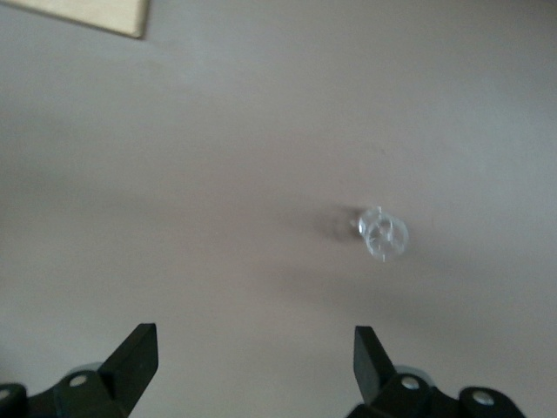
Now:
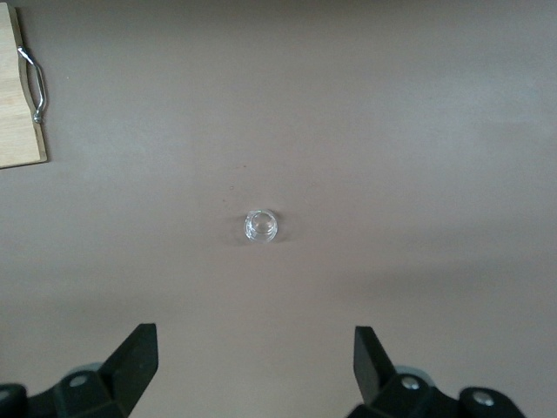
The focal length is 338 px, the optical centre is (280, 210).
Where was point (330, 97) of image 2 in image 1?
[526, 111]
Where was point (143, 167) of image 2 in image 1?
[261, 99]
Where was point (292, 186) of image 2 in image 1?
[427, 198]
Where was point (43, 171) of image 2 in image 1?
[129, 50]
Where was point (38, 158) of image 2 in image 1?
[131, 29]
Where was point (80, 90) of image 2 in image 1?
out of view
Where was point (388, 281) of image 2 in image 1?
[474, 340]
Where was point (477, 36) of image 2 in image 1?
out of view
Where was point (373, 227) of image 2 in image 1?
[490, 279]
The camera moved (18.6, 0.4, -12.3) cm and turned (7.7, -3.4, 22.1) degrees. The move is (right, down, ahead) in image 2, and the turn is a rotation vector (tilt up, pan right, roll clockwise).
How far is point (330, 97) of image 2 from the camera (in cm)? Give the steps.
Match in image 1: (526, 111)
Lens distortion: small
With the camera's turn undone = (526, 111) rotated by (-7.7, 3.4, -22.1) degrees = (497, 67)
Parallax in x = 497 - 330 = 167 px
Pixels from centre = 497 - 280 = 217 px
Depth = (focal length × move right - pixels from centre × move ahead) / parallax = (338 × 18.6 - 217 × (-12.3)) / 167 = (6286.8 - (-2669.1)) / 167 = 8955.9 / 167 = 53.6 cm
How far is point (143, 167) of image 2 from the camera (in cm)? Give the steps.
Match in image 1: (261, 99)
Lens distortion: small
With the camera's turn undone = (261, 99) rotated by (-7.7, 3.4, -22.1) degrees = (250, 158)
Parallax in x = 250 - 143 = 107 px
Pixels from centre = 250 - 280 = -30 px
Depth = (focal length × move right - pixels from centre × move ahead) / parallax = (338 × 18.6 - (-30) × (-12.3)) / 107 = (6286.8 - 369) / 107 = 5917.8 / 107 = 55.3 cm
